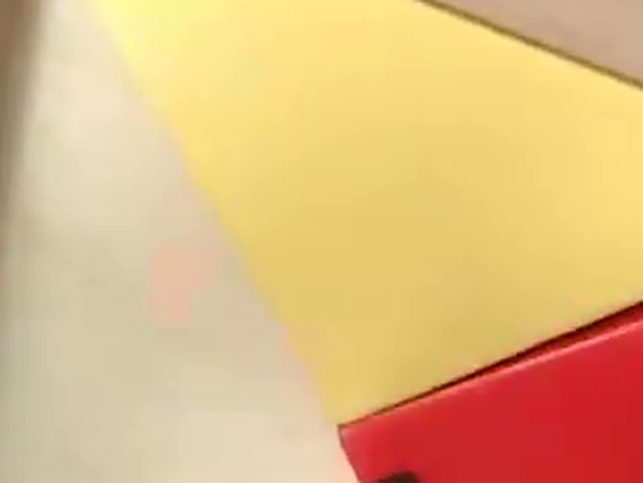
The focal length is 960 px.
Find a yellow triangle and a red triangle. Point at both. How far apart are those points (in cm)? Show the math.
Yellow triangle: at (441, 192), depth ≈ 11.0 cm
Red triangle: at (576, 462), depth ≈ 12.3 cm
Difference in the image plane ≈ 3.7 cm
Depth difference = 12.3 - 11.0 = 1.3 cm
Distance = sqrt(difference in the image plane^2 + depth difference^2) = sqrt(3.7^2 + 1.3^2) = 3.9 cm
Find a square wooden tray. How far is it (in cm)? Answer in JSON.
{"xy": [81, 424], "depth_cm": 12.8}
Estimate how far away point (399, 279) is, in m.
0.115
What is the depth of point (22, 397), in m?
0.127
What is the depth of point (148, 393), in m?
0.126
